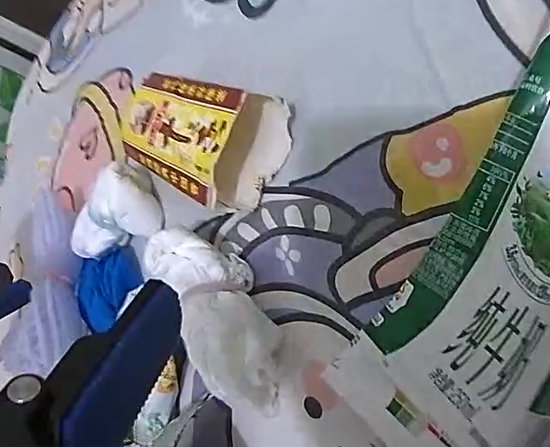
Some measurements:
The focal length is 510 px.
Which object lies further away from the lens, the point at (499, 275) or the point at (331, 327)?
the point at (331, 327)
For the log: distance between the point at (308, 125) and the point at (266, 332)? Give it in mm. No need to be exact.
about 98 mm
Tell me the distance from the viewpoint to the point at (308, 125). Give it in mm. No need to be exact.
about 235 mm
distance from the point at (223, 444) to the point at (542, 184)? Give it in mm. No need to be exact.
about 190 mm
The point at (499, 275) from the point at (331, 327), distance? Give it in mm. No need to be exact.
about 80 mm
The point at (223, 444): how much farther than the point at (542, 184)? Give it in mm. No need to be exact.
about 99 mm
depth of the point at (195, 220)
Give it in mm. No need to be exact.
about 282 mm
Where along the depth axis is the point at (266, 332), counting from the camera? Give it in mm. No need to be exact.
about 211 mm
